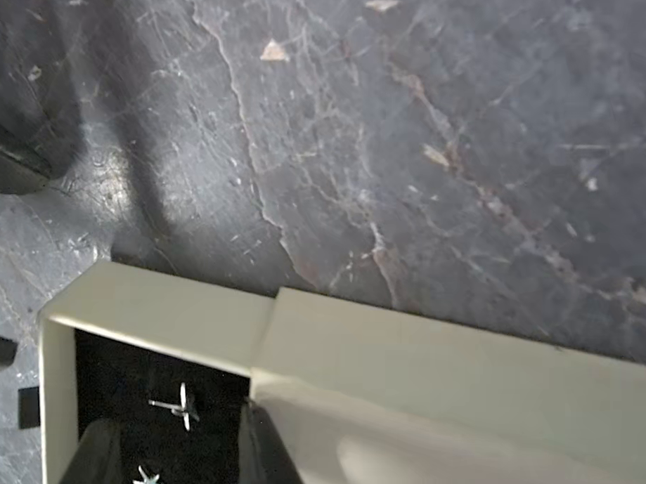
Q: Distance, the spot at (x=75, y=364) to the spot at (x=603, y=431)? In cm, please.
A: 11.3 cm
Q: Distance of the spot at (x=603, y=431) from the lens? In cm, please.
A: 10.7 cm
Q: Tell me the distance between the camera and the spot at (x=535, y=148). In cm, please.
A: 11.6 cm
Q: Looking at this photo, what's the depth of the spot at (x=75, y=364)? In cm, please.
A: 11.8 cm
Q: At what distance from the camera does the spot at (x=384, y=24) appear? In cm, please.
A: 10.8 cm
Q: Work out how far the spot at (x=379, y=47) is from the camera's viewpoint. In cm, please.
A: 11.0 cm
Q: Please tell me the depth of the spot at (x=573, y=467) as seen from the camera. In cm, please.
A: 9.8 cm
